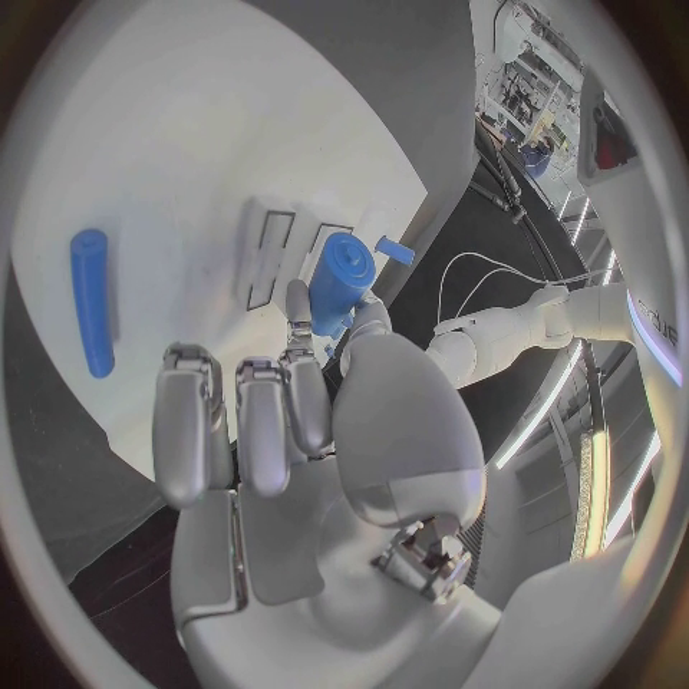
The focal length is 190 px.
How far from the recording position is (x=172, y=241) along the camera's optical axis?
0.061 metres

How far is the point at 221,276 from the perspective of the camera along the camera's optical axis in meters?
0.096

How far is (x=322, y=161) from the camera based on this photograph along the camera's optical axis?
3.79 inches

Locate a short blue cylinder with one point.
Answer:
[343,280]

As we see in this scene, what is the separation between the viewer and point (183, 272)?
74 millimetres

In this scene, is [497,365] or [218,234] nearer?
[218,234]

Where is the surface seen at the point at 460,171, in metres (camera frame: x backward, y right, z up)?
(-0.320, 0.278, 0.313)

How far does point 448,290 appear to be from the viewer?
652mm

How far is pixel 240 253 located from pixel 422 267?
724 millimetres

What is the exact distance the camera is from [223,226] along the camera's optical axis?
78 millimetres

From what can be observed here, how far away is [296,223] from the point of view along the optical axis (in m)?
0.101

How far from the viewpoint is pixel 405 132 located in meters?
0.129

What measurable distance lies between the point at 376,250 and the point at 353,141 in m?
0.138

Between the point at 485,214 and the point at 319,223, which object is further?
the point at 485,214

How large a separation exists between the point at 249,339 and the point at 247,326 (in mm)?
16

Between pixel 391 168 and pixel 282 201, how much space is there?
12.1 cm

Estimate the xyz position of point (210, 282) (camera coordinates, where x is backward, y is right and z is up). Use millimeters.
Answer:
(-92, -70, 27)

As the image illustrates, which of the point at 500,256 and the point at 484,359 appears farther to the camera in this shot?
the point at 500,256

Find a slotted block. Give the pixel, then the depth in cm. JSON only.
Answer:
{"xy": [280, 249], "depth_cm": 10.6}

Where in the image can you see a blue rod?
[92,302]
